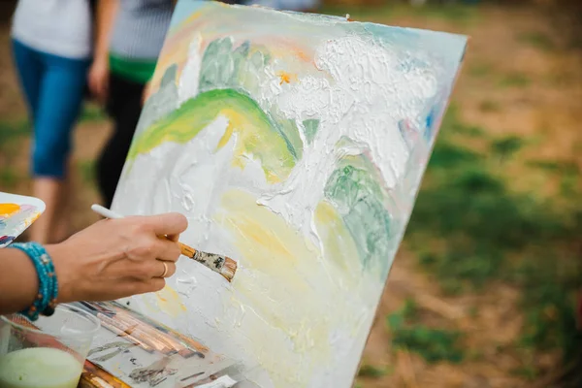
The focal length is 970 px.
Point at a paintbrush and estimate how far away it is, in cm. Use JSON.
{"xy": [188, 251], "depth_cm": 105.9}
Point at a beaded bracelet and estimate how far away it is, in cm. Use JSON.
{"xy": [44, 280], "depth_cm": 95.0}
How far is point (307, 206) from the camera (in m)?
1.093
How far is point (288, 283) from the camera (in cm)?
108.4
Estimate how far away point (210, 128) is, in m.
1.206
